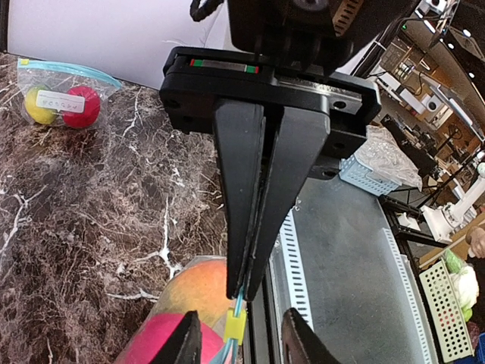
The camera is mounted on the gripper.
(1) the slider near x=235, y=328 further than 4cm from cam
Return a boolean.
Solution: true
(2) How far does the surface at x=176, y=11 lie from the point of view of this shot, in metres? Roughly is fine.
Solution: roughly 0.52m
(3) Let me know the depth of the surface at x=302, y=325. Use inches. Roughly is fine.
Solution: roughly 3in
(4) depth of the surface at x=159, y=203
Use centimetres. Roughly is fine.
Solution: roughly 39cm
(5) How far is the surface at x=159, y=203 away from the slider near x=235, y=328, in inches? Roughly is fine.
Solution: roughly 13in
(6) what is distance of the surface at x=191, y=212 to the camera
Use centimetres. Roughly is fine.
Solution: roughly 41cm
